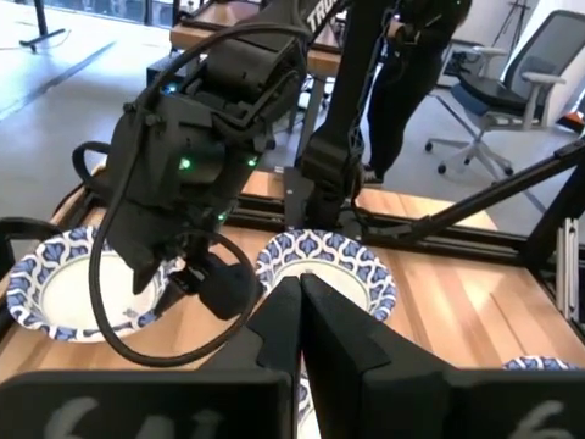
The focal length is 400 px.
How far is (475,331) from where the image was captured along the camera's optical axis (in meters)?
0.545

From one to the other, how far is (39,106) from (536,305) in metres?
3.132

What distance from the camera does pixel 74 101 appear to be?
111.22 inches

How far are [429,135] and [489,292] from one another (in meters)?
3.147

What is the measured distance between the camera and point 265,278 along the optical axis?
0.490 meters

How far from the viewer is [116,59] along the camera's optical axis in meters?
3.733

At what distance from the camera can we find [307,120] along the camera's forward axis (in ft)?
6.193

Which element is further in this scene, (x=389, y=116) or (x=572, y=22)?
(x=572, y=22)

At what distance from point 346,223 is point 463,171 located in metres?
2.703

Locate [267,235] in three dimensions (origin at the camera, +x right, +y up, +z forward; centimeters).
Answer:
(-4.0, -2.6, 62.0)

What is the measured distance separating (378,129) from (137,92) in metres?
2.051

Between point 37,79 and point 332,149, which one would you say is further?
point 37,79

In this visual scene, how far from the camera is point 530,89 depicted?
2.635 meters

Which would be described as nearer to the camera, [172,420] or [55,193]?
[172,420]

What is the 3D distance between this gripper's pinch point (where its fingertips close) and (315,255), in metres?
0.472

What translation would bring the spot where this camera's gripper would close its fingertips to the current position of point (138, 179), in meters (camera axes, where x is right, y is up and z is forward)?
(-0.109, 0.048, 0.159)

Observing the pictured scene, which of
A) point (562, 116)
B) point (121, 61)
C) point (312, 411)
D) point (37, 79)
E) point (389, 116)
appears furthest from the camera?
point (562, 116)

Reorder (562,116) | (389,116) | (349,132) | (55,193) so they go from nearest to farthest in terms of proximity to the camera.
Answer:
(349,132), (55,193), (389,116), (562,116)

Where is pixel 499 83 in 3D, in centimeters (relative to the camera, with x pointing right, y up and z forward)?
(149.3, 98.8, 298.5)

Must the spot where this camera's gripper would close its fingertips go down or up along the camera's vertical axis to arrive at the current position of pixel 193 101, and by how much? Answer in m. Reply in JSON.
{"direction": "up", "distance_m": 0.106}

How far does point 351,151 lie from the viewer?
55.4cm

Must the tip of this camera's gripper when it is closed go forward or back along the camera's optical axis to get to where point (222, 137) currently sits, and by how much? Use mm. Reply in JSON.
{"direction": "forward", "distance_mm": 180}

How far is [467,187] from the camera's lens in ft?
9.265

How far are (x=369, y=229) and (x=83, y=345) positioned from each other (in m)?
0.443

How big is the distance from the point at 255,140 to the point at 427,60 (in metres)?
1.869

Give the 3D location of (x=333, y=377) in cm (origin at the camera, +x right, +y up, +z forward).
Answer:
(0.8, -3.0, 7.4)

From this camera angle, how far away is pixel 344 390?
6.8 cm
